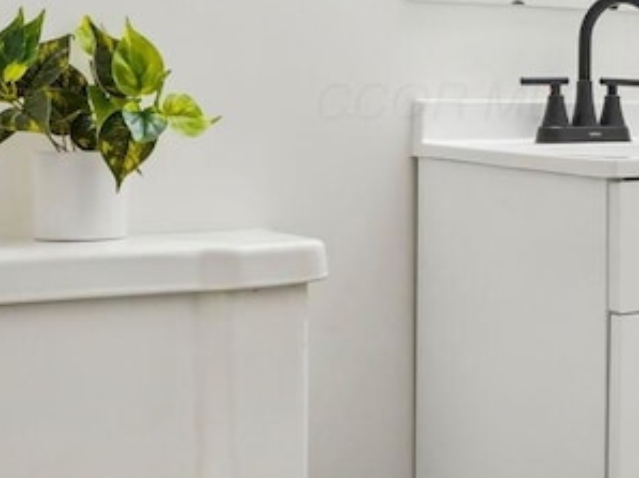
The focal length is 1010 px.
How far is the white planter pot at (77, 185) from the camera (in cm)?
105.4
